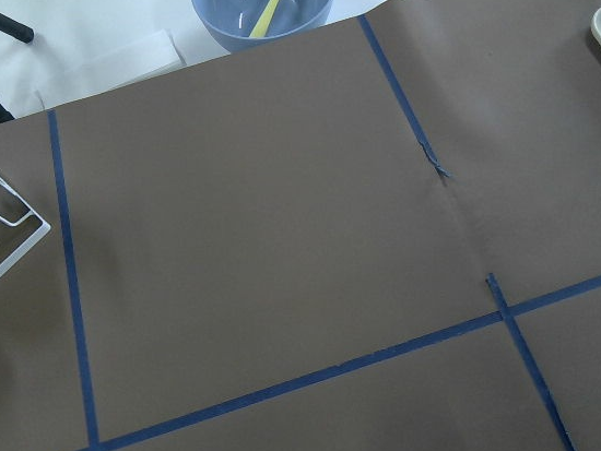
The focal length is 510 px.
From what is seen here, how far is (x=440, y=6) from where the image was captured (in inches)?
24.93

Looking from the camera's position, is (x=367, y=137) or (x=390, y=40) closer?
(x=367, y=137)

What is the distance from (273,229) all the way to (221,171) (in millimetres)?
93

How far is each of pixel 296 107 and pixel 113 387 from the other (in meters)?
0.356

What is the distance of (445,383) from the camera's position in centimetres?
46.5

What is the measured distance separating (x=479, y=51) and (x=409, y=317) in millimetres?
333

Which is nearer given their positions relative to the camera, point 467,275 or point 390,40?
point 467,275

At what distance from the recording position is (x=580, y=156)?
21.41 inches

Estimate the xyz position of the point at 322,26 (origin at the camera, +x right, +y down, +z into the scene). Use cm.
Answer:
(2.8, -24.7, 63.2)

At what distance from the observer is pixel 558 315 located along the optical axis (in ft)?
1.582

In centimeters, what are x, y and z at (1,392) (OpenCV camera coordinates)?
(-28.9, 16.2, 48.6)

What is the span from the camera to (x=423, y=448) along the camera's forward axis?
446mm

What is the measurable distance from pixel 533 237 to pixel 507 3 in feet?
1.013

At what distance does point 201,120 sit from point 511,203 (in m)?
0.354

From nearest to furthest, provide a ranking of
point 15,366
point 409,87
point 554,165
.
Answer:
point 15,366
point 554,165
point 409,87

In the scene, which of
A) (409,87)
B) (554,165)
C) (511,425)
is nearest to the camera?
(511,425)

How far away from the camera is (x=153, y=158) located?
0.576 metres

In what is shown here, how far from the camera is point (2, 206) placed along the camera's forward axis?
1.833 ft

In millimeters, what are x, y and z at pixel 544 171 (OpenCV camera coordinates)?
(258, -57, 540)

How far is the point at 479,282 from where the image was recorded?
499mm

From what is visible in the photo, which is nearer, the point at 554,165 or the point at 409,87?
the point at 554,165

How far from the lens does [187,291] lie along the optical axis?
0.514 metres

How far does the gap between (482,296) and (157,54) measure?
57.6cm
